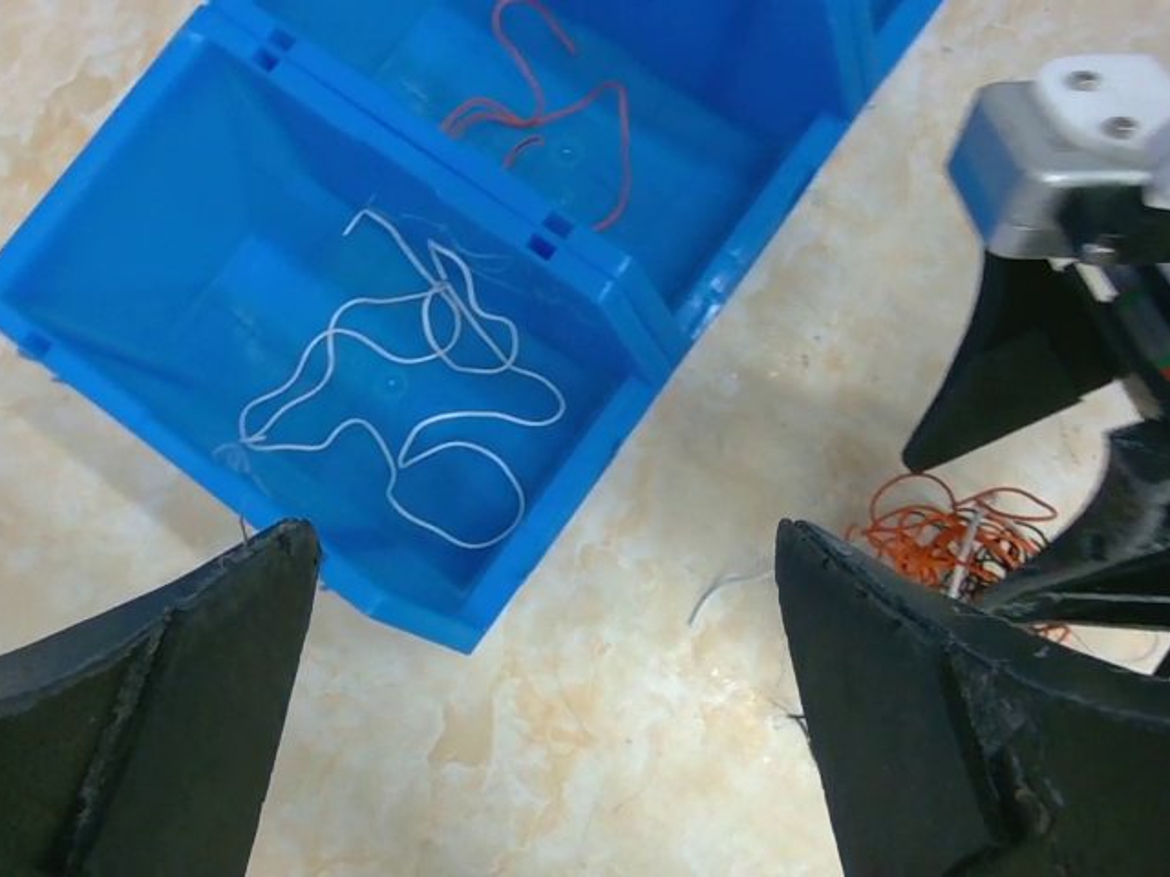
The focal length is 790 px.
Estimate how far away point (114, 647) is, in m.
0.09
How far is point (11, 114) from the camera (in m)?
0.43
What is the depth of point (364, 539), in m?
0.34
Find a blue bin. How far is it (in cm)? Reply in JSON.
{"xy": [167, 284], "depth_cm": 38.4}
